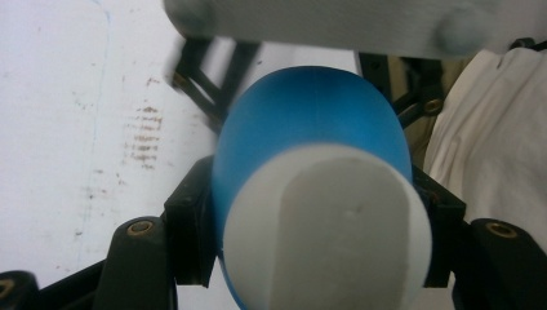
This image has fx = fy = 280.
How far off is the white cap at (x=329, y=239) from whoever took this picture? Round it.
5 centimeters
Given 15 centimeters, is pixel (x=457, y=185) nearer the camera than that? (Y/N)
N
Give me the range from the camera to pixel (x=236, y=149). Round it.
7 centimeters
